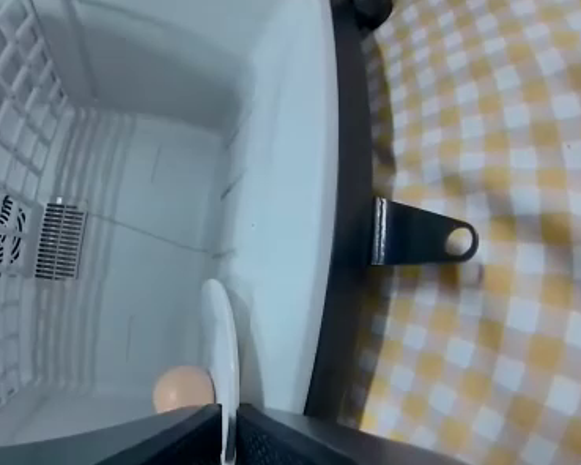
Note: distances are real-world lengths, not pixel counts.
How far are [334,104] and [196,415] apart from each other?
149 millimetres

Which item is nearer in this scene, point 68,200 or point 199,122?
point 68,200

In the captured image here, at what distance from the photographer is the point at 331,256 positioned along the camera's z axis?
0.310 ft

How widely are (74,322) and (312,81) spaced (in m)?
0.308

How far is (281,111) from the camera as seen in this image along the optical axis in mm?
152

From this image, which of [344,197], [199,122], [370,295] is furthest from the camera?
[199,122]

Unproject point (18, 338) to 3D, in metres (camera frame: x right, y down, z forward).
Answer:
(-0.273, 0.093, 0.126)

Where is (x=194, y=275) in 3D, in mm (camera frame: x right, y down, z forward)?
(-109, 46, 255)

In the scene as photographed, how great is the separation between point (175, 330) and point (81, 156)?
24.0 cm

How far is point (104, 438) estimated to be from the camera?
39 millimetres

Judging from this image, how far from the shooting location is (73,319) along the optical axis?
0.593 feet

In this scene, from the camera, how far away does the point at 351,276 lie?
0.323 feet

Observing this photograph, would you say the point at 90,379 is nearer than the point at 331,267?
No

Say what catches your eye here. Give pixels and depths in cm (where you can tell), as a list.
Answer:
- plate (219, 338)
- fridge (117, 153): 23.8 cm

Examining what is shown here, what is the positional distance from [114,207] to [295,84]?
224 millimetres

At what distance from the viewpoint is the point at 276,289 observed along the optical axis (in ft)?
0.352

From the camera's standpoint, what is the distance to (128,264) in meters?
0.224

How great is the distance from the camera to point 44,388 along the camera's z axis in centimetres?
13.4
